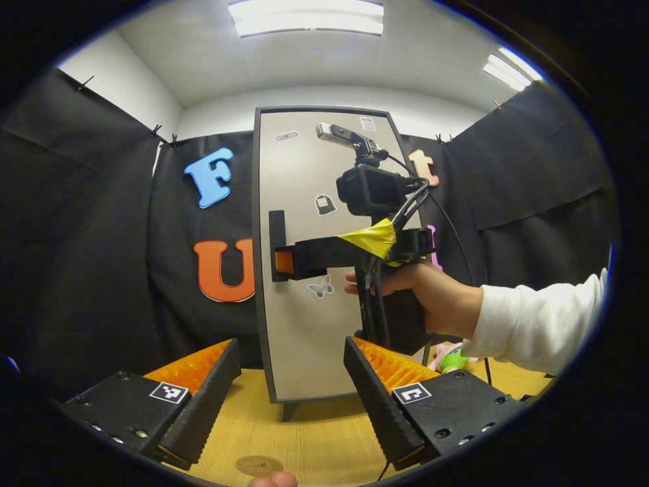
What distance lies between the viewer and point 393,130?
0.496 m

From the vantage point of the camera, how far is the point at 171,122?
4.106 feet

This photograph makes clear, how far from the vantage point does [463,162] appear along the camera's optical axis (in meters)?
1.086

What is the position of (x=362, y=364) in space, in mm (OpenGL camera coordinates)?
(25, -81, -109)

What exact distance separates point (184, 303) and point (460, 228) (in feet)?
4.671

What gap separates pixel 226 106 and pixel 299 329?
198.0 centimetres

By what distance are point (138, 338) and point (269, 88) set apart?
2209 mm

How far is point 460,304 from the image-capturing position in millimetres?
161

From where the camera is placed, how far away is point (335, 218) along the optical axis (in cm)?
43.2

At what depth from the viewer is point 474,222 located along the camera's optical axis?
3.517 ft

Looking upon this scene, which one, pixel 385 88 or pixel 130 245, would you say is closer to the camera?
pixel 130 245

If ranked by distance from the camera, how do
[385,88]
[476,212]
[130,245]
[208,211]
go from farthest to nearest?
[385,88]
[476,212]
[208,211]
[130,245]

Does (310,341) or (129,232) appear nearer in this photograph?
(310,341)

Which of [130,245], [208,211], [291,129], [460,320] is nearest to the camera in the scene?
[460,320]

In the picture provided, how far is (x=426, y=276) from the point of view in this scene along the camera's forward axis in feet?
0.612

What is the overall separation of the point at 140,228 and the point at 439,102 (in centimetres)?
271.3

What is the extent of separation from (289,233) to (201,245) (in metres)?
0.583

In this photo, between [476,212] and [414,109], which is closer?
[476,212]

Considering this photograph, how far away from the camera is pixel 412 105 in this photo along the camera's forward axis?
1.473 m

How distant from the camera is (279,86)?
56.52 inches

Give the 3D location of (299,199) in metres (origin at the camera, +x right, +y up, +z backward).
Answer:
(-0.050, 0.100, -0.427)

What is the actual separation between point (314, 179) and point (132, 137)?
1000mm

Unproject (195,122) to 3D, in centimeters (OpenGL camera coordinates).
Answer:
(-106.7, 120.1, -133.1)
